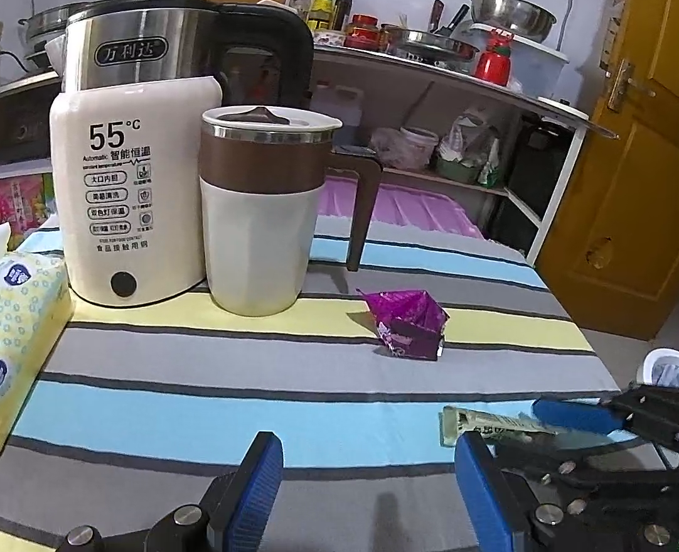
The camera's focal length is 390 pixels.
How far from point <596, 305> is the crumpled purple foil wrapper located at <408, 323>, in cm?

135.0 centimetres

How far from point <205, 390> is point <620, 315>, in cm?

159.0 centimetres

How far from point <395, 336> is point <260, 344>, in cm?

8.9 centimetres

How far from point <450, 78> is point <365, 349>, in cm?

79.4 centimetres

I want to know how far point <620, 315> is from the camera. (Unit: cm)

124.6 centimetres

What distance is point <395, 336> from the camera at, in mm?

242 millimetres

